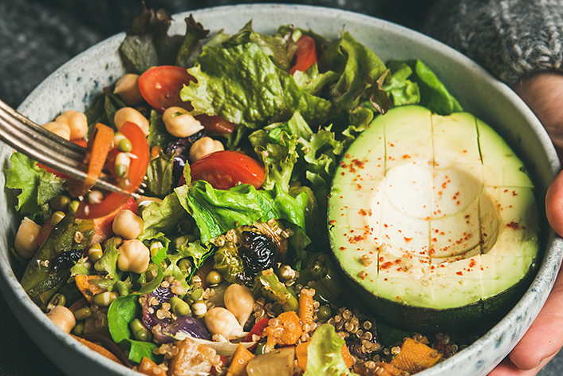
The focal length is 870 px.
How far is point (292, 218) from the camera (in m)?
0.313
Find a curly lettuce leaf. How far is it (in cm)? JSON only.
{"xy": [248, 89], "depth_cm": 34.3}
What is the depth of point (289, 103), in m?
0.342
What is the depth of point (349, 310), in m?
0.302
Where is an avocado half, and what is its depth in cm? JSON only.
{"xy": [433, 219], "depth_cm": 32.1}
